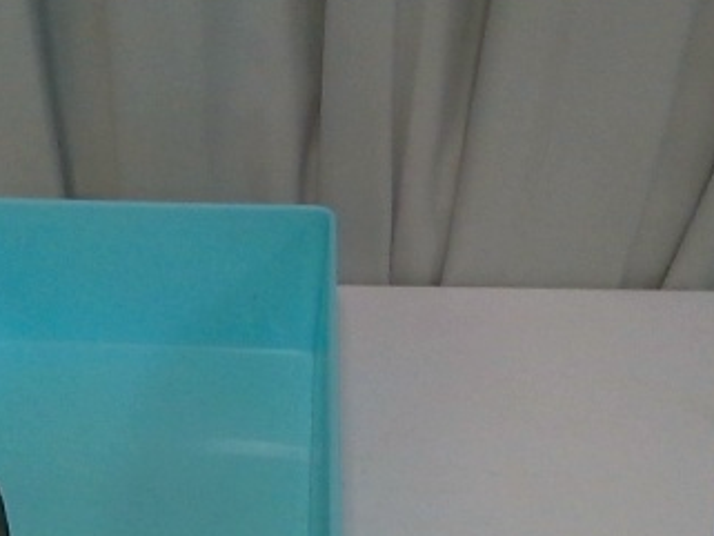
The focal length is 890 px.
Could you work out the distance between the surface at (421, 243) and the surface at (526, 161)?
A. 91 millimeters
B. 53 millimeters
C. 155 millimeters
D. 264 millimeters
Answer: A.
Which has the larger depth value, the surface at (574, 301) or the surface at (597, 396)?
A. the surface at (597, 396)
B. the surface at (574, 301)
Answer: B.
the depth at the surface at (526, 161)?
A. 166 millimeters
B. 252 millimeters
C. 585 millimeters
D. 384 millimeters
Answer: C.
